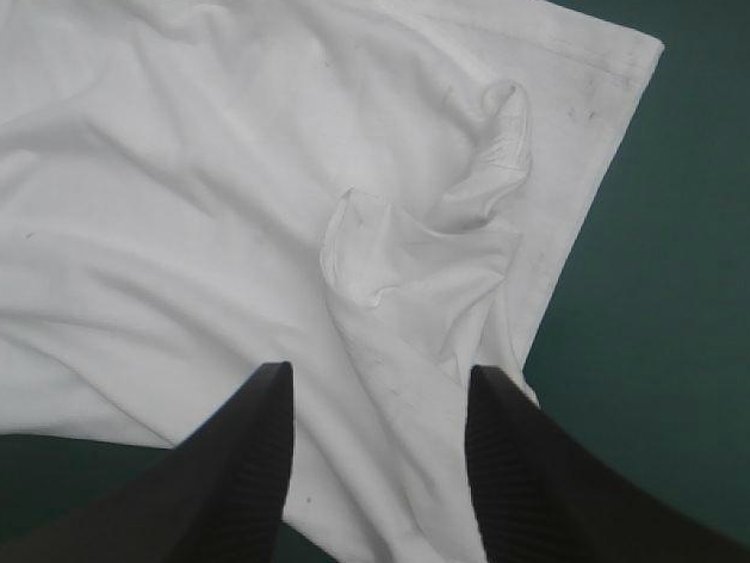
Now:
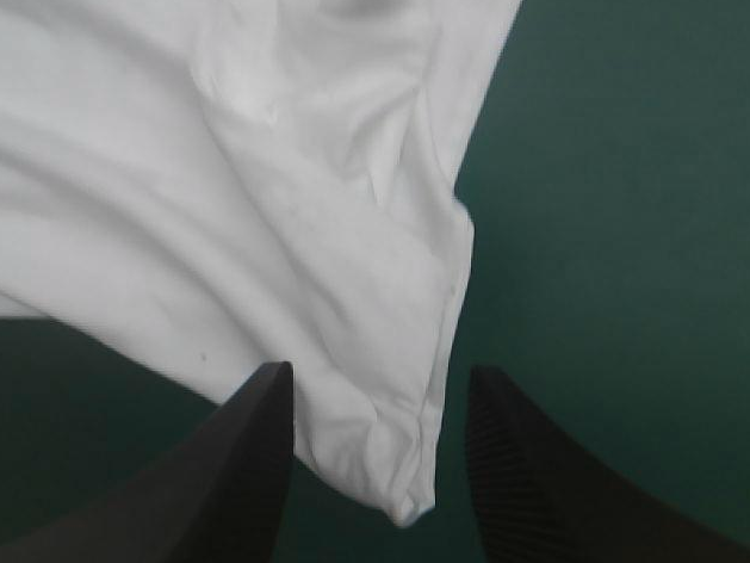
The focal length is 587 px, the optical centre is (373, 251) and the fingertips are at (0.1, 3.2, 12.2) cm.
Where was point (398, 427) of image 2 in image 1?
out of view
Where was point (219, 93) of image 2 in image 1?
[339, 281]
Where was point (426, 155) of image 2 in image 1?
[501, 339]
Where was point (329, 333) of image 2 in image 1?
[417, 502]
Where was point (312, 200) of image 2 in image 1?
[412, 383]
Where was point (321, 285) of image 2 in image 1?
[415, 460]
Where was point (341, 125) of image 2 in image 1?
[436, 317]
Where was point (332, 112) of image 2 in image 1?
[428, 303]
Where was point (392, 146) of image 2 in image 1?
[475, 331]
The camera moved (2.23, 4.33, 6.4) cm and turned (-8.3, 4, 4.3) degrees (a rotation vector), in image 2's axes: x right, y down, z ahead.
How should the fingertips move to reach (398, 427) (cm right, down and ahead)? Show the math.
Match in image 1: out of view, so can't triangulate
Depth by eye ≈ 24.8 cm
Right of the camera = (x − centre x) × depth ÷ focal length = (398 − 373) × 24.8 ÷ 587 = 1.1 cm
Down from the camera = (y − centre y) × depth ÷ focal length = (427 − 251) × 24.8 ÷ 587 = 7.4 cm
Offset = (right, down, depth) − fingertips = (1.1, 7.4, 24.8) − (0.1, 3.2, 12.2) = (1.0, 4.2, 12.6) cm
If I closed now, would that point be between the fingertips? no
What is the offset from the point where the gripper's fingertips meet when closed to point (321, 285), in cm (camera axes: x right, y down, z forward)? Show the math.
Match in image 1: (415, 460)
Lens distortion: small
With the camera's turn undone = (415, 460) rotated by (8.3, -4, -4.3) degrees = (385, 366)
Shift in y = 366 − 285 = 81 px
Pixels from centre = 366 − 251 = 115 px
Depth = (focal length × move down − pixels from centre × move ahead) ÷ shift = (587 × 4.33 − 115 × 6.4) ÷ 81 = (2541.71 − 736) ÷ 81 = 1805.71 ÷ 81 = 22.3 cm
Right of the camera = (x − centre x) × depth ÷ focal length = (321 − 373) × 22.3 ÷ 587 = -2.0 cm
Down from the camera = (y − centre y) × depth ÷ focal length = (285 − 251) × 22.3 ÷ 587 = 1.3 cm
Offset = (right, down, depth) − fingertips = (-2.0, 1.3, 22.3) − (0.1, 3.2, 12.2) = (-2.1, -1.9, 10.1) cm
If I closed now, would that point be between the fingertips? no
